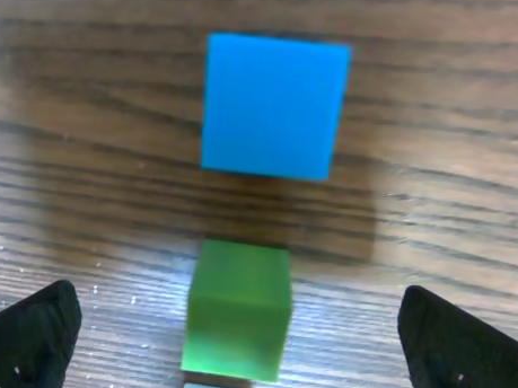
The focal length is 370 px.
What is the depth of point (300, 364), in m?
0.128
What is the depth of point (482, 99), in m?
0.093
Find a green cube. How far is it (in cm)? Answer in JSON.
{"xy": [239, 297], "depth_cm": 8.9}
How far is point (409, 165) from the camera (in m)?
0.100
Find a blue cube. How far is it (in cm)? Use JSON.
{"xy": [277, 79], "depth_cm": 6.9}
